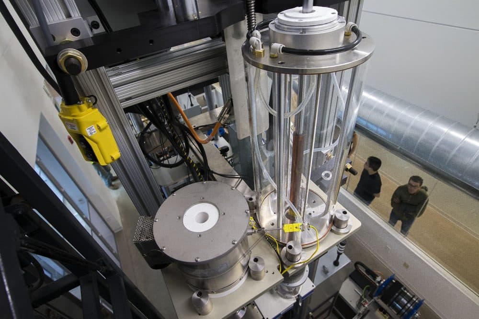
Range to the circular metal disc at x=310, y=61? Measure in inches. 23.9
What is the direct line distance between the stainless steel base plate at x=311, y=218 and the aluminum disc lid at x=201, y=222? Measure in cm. 37.4
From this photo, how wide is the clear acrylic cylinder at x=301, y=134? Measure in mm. 266
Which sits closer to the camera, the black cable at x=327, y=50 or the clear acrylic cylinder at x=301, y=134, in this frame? black cable
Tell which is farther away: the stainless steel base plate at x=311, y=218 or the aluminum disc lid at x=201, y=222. stainless steel base plate
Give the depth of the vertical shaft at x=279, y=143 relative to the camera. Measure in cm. 74.9
